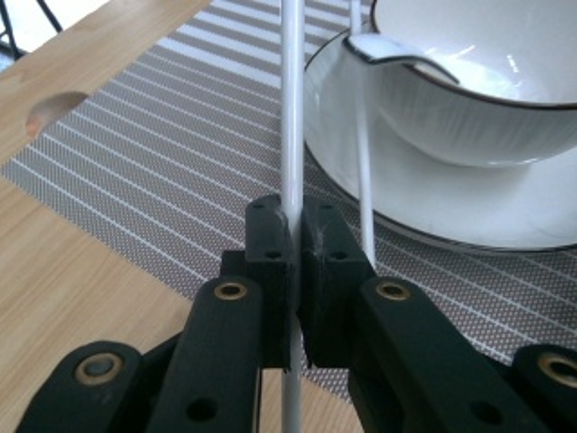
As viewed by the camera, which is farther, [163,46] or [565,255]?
[163,46]

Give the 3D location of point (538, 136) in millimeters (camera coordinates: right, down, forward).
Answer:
(95, -31, 158)

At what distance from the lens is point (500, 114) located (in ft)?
0.495

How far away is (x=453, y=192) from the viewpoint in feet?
0.676

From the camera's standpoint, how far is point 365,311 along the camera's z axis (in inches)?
2.77

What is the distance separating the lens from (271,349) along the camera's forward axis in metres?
0.080

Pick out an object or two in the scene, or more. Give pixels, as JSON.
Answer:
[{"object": "white chopstick", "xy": [291, 116]}]

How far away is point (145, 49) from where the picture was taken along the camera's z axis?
296mm

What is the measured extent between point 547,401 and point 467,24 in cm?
21.1

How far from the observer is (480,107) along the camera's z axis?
0.151 metres

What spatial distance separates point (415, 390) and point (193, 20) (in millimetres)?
336

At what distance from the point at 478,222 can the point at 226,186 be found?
5.09 inches

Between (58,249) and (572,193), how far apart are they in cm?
26.0

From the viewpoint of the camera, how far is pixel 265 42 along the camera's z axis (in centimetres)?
29.7

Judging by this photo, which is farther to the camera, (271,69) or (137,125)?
(271,69)

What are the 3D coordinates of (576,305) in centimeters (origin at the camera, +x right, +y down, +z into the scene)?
(12.5, 3.9, 18.2)

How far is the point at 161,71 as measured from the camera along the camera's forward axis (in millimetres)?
280

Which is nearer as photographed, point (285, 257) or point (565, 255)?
point (285, 257)
